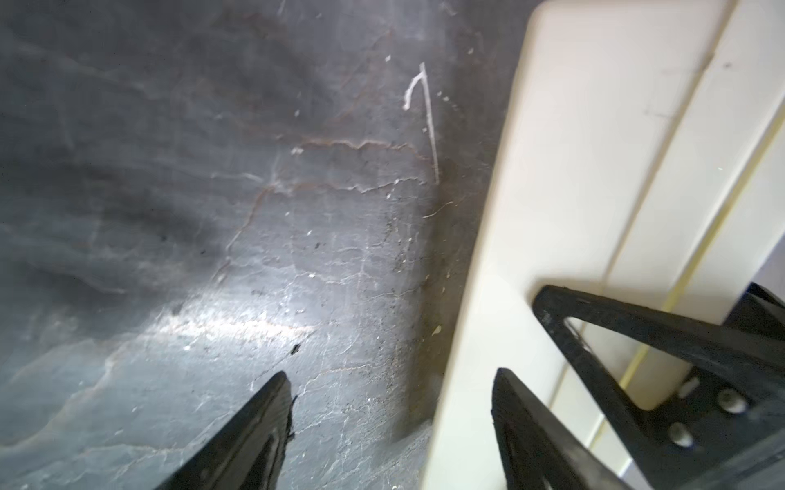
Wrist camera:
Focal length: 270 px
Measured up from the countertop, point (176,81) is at 0 millimeters.
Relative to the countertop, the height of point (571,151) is 80 millimeters.
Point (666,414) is 134 millimeters above the countertop.
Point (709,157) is 118 millimeters above the countertop.
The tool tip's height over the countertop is 68 millimeters.
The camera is 121 millimeters above the countertop.
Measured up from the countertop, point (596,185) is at 90 millimeters.
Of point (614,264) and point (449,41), point (449,41) is lower.
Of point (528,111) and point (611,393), point (528,111) is lower.
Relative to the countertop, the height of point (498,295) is 67 millimeters.
